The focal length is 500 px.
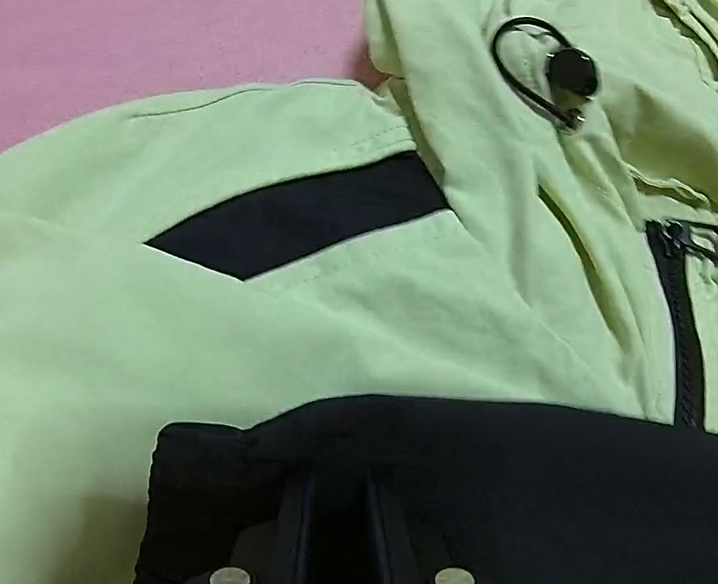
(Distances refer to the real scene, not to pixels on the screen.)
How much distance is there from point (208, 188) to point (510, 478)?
120 mm

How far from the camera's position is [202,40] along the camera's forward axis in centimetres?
18.2

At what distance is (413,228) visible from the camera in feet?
0.461

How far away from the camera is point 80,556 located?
106 mm

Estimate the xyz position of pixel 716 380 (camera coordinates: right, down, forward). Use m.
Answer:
(0.117, 0.023, 0.131)

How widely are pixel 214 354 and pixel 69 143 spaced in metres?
0.099

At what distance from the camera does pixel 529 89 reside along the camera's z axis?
0.156 m

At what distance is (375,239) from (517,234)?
42 mm

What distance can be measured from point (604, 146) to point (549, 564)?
0.133 m

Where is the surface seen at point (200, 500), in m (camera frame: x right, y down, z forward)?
(-0.036, 0.047, 0.103)

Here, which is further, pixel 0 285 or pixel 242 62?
pixel 242 62

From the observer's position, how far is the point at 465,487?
111 mm

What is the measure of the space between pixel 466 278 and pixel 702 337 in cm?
8.4

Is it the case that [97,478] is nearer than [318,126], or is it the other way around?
[97,478]

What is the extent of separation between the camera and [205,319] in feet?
0.427

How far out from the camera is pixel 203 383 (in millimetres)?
123

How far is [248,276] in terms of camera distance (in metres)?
0.136

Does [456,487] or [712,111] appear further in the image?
[712,111]

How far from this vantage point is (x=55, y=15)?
0.612ft

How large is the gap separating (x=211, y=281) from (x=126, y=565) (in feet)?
0.266

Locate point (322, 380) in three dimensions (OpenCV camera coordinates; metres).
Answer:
(-0.009, 0.022, 0.122)
